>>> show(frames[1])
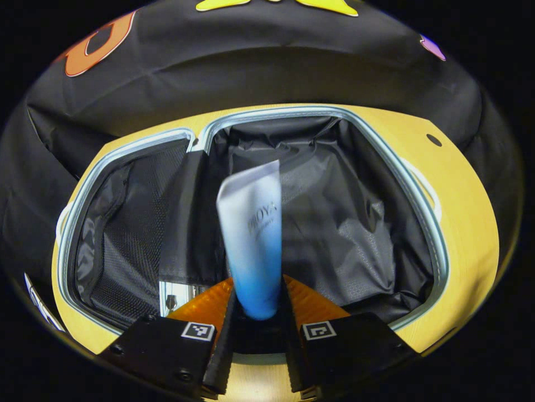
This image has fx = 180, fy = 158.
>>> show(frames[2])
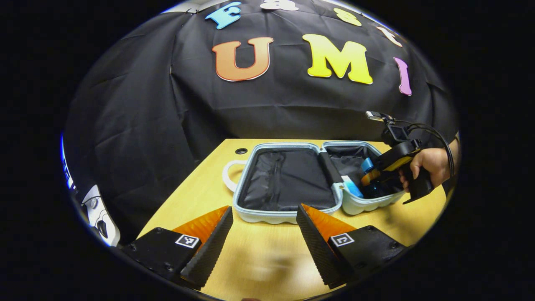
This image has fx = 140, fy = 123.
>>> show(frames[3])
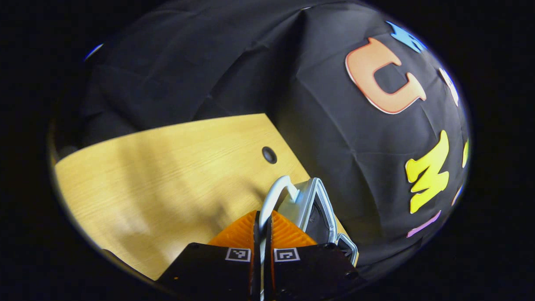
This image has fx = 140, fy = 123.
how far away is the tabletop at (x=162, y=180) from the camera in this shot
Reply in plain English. The tabletop at (x=162, y=180) lies at roughly 14.3 cm from the camera.
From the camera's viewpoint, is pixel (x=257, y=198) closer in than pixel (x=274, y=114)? Yes.
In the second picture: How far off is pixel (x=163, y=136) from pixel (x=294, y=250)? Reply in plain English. The actual distance between pixel (x=294, y=250) and pixel (x=163, y=136) is close to 76.5 cm.
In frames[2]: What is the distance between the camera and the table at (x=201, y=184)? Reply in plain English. The range from the camera to the table at (x=201, y=184) is 36.2 cm.
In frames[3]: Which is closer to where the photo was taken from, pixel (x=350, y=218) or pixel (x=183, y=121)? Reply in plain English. For pixel (x=350, y=218) versus pixel (x=183, y=121), closer to the camera is pixel (x=350, y=218).
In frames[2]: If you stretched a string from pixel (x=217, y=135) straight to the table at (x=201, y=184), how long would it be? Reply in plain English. The direct distance between pixel (x=217, y=135) and the table at (x=201, y=184) works out to 41.0 cm.
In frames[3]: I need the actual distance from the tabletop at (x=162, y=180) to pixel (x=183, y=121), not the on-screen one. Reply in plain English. The distance separating the tabletop at (x=162, y=180) and pixel (x=183, y=121) is roughly 51.2 cm.
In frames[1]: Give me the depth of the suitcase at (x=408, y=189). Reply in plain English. Relative to the camera, the suitcase at (x=408, y=189) sits at a depth of 13.9 cm.
